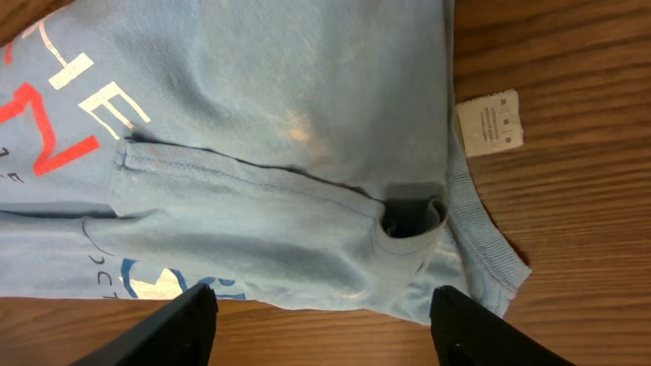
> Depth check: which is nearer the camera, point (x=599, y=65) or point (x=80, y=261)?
Point (x=599, y=65) is closer.
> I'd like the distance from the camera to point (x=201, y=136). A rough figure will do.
Depth: 16 cm.
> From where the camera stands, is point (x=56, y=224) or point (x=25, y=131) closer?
The closer one is point (x=25, y=131).
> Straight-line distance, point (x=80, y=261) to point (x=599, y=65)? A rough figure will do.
Roughly 33 cm in a straight line.
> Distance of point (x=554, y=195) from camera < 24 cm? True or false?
true
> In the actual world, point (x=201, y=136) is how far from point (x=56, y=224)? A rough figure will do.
It's about 14 cm.
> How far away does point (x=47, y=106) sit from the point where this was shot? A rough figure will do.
That's 17 cm.
